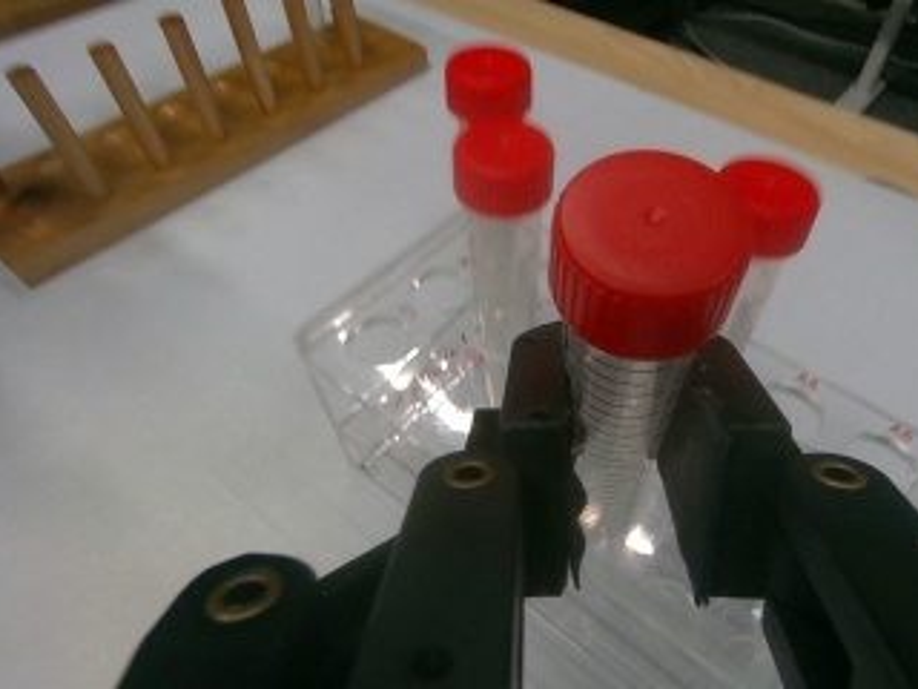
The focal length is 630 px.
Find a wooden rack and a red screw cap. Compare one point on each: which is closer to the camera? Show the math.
Wooden rack: at (47, 208), depth: about 27.2 cm
Red screw cap: at (778, 190), depth: about 11.8 cm
Compare the depths: 11.8 < 27.2
Answer: red screw cap
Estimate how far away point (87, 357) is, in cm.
24.3
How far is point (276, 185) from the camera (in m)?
0.31
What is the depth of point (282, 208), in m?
0.30
